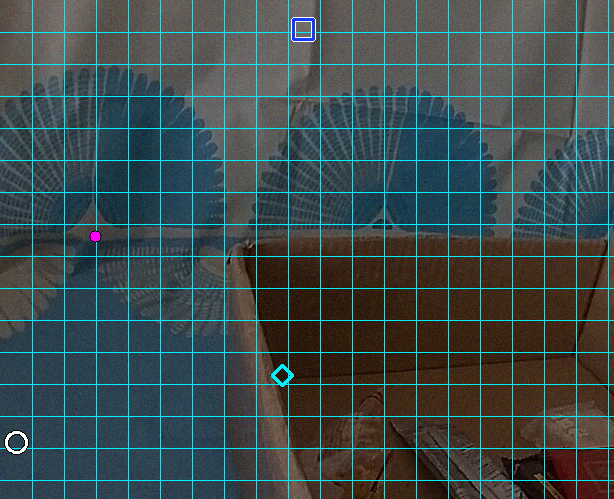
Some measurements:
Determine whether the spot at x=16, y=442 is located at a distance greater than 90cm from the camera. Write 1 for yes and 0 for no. 0
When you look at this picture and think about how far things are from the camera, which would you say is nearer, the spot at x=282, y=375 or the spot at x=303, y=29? the spot at x=282, y=375
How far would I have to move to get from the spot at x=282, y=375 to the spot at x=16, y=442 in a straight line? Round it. roughly 19cm
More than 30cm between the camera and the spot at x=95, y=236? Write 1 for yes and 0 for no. 1
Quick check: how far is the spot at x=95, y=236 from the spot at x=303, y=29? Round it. roughly 28cm
